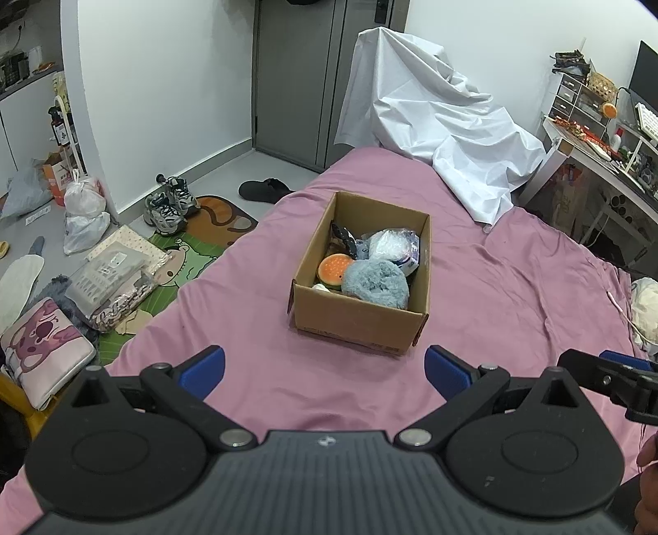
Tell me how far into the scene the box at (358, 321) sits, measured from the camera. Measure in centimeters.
About 33.9 centimeters.
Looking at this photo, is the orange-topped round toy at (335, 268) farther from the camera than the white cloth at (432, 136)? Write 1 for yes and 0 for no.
0
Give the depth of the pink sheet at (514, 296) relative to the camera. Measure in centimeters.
It's about 45.4 centimeters away.
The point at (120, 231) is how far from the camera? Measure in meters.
Close to 1.066 meters.
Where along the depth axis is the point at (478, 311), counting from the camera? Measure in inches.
It's about 16.8 inches away.
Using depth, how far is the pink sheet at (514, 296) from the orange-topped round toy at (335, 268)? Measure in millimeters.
Somewhere around 314 millimeters.
